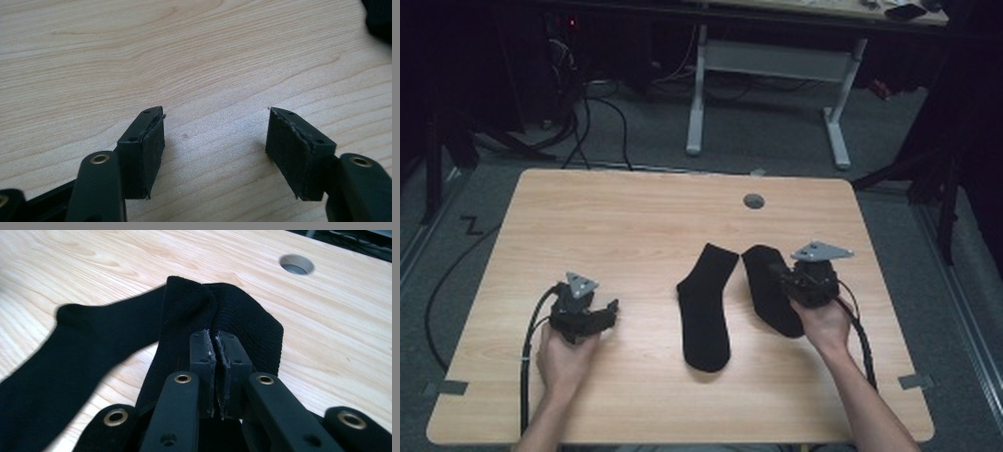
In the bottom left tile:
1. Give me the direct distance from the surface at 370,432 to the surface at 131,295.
24.5cm
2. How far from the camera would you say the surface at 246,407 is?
7.5cm
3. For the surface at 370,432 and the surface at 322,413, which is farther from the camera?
The surface at 322,413
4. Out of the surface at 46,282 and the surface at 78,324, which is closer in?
The surface at 78,324
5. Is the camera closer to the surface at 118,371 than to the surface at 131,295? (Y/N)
Y
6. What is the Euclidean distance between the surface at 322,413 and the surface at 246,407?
13.5cm
